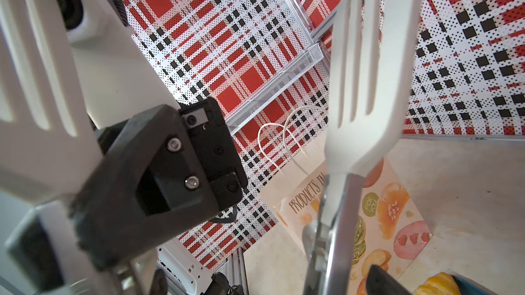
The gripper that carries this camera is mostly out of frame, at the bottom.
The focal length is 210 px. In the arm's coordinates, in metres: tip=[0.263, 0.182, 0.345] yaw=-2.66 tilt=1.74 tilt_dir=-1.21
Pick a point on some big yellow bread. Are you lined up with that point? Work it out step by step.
Big yellow bread: pixel (438, 294)
Going straight down, the gripper lands at: (262, 281)
Offset right in the image ≈ 0.107 m
Offset up in the image ≈ 0.155 m, ignoring height (the point only appears below the landing spot because of the viewpoint)
Image right, in the arm's axes = (cos(yaw), sin(yaw)) = (cos(-2.66), sin(-2.66)) = (-0.886, -0.463)
Image up, in the arm's axes = (-sin(yaw), cos(yaw)) = (0.463, -0.886)
Move = offset right · image right + offset up · image up = 0.107 · (-0.886, -0.463) + 0.155 · (0.463, -0.886) = (-0.023, -0.187) m
New position = tip + move = (0.263, 0.182) + (-0.023, -0.187) = (0.240, -0.005) m
Distance to move = √((-0.023)² + (-0.187)²) = 0.188 m
Lined up (within 0.02 m)? 0.188 ≥ 0.02, so no
